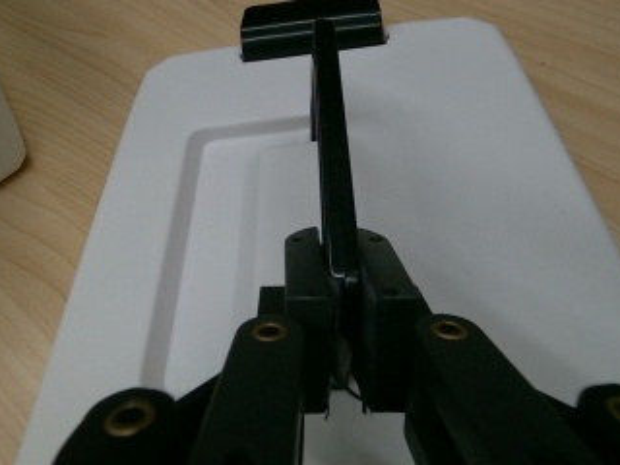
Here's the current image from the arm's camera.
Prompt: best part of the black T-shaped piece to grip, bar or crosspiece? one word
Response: Bar

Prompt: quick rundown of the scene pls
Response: A black gripper has its jaws closed around a thin black T-shaped piece. Below it is a white panel with a recessed rectangular area, on a light wood-grain surface. The corner of another pale object shows at the left edge.

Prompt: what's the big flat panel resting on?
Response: It's resting on a light wood-grain surface.

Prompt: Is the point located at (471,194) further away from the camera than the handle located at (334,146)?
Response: Yes.

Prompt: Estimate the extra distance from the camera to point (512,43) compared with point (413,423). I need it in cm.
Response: 15.5

